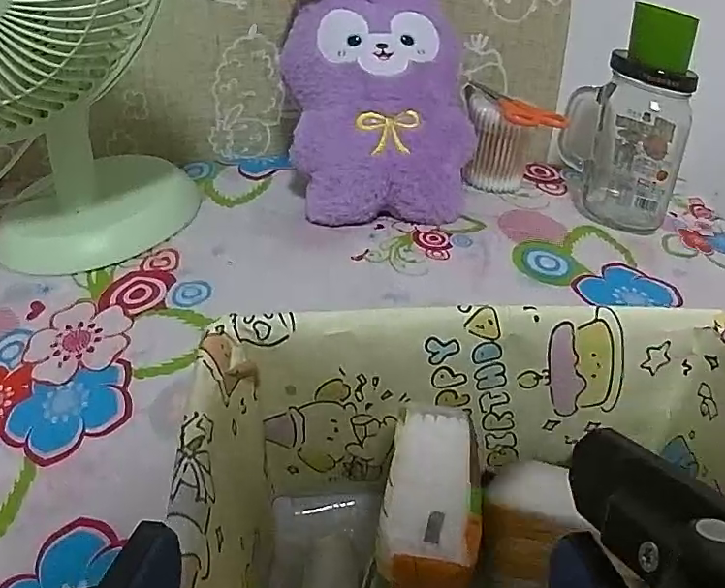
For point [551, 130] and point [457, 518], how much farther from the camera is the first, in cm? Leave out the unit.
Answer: 33.8
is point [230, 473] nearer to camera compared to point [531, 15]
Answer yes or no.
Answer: Yes
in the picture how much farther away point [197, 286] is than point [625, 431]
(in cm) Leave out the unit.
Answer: 15.1
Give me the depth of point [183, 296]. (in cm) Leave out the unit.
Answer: 36.4
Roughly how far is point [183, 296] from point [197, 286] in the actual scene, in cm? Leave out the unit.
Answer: 1.3
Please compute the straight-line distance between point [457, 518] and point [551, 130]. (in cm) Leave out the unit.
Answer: 41.7
